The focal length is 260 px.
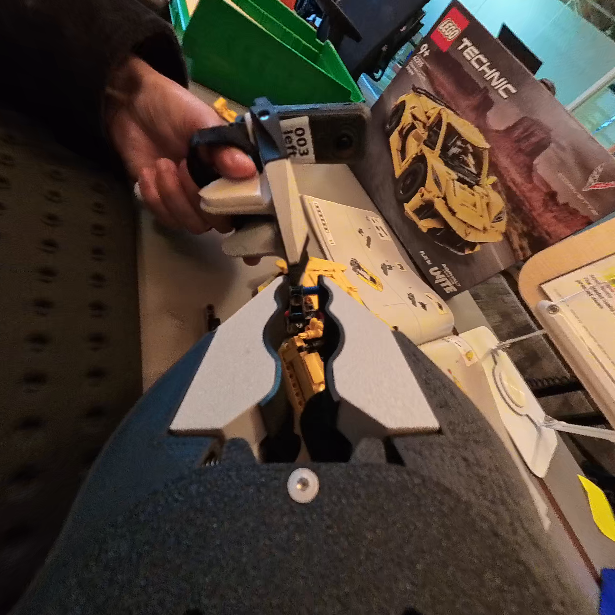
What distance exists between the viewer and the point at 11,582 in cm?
10.0

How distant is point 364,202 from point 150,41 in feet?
1.258

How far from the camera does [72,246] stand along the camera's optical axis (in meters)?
0.169

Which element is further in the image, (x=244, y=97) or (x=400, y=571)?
(x=244, y=97)

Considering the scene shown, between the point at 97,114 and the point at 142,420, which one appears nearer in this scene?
the point at 142,420

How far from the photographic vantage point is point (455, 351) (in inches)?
14.56

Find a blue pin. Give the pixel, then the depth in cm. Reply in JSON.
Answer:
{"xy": [310, 289], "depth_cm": 13.6}

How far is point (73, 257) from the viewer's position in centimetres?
16.6

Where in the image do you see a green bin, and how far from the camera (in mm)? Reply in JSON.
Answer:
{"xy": [266, 56], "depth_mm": 372}

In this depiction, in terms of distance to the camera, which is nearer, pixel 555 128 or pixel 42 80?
pixel 42 80

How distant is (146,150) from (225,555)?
0.830 ft

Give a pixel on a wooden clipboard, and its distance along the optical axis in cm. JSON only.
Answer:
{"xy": [536, 274], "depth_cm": 35.3}

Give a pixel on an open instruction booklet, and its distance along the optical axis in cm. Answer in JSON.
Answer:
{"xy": [366, 266], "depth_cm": 38.7}

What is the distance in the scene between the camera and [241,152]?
157 mm

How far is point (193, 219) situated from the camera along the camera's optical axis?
0.197 metres

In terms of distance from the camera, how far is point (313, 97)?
441 mm

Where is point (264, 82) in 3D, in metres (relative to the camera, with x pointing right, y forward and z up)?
(-0.067, 0.403, 0.351)

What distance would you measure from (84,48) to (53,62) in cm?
2.3

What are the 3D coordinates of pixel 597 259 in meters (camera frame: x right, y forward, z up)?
(0.364, 0.324, 0.060)

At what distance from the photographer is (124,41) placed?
0.584 feet

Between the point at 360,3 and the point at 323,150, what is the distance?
138.5 cm
